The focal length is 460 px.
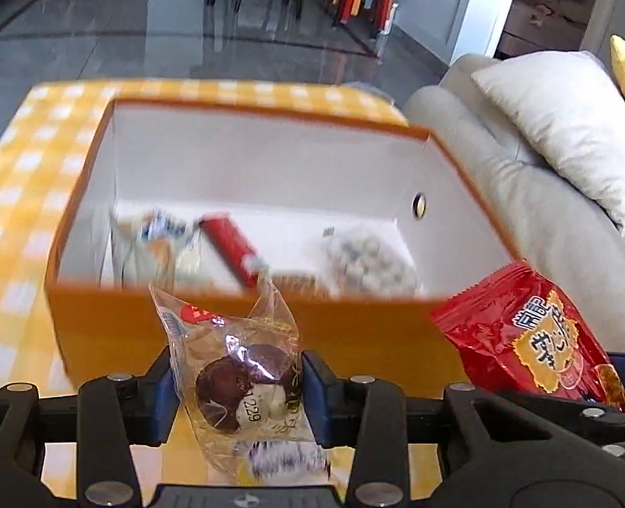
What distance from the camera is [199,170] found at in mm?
400

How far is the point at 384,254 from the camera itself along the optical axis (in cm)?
40.4

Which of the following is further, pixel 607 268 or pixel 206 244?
pixel 607 268

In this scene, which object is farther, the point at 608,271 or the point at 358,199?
the point at 608,271

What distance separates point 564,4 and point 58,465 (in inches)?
203.05

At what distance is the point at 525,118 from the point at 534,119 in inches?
0.76

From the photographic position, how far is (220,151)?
38.9 centimetres

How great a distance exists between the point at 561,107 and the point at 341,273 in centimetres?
57.0

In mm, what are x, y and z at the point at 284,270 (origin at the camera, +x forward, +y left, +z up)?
(395, 24, -14)

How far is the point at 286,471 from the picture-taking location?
23.7 centimetres

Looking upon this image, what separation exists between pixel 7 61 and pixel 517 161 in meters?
1.915

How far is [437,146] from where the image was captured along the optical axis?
40.6 centimetres

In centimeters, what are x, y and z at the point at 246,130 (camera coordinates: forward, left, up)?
(38.2, 5.5, 10.6)

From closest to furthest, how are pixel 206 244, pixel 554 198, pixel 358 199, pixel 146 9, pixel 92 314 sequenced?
pixel 92 314, pixel 206 244, pixel 358 199, pixel 554 198, pixel 146 9

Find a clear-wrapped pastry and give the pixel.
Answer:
(243, 382)

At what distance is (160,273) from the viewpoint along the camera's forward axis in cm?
28.6

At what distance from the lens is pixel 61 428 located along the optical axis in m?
0.085

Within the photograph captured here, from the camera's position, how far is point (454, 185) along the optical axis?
38.2cm
